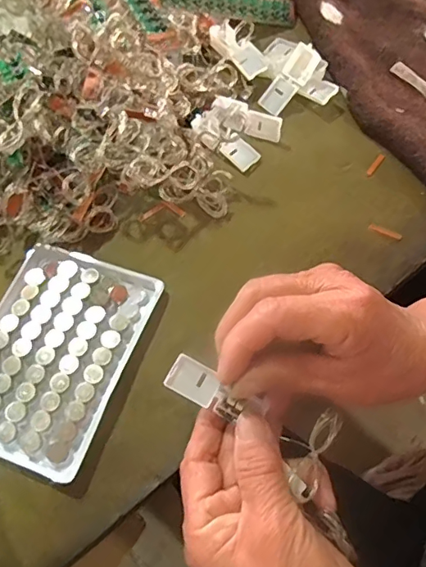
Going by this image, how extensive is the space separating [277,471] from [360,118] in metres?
0.270

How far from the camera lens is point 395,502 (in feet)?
1.437

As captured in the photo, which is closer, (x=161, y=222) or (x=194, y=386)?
(x=194, y=386)

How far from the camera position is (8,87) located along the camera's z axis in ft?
1.070

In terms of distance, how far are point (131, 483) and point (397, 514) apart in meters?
0.275

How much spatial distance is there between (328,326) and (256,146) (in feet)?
0.645

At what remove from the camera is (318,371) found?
0.801 feet

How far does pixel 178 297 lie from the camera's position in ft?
1.053

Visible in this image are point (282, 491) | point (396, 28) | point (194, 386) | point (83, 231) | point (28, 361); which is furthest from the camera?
point (396, 28)

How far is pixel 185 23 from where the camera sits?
36.7 cm

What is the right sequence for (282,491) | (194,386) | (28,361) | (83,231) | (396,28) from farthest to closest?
(396,28)
(83,231)
(28,361)
(194,386)
(282,491)

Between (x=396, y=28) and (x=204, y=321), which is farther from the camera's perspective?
(x=396, y=28)

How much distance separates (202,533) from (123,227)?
0.671 feet

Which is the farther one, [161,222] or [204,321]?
[161,222]

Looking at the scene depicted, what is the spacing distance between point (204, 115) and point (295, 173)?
8.2 cm

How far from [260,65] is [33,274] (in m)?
0.237

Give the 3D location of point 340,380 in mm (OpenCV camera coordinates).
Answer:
(64, 49, 243)

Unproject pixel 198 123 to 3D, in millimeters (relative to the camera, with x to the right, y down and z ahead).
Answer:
(-11, -121, 378)

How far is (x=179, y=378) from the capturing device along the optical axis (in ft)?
0.868

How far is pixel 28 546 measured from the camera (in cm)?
26.1

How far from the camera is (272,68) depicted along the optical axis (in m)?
0.392

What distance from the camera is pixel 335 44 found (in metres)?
0.400

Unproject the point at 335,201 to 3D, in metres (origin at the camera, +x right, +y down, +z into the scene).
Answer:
(0.088, -0.059, 0.354)
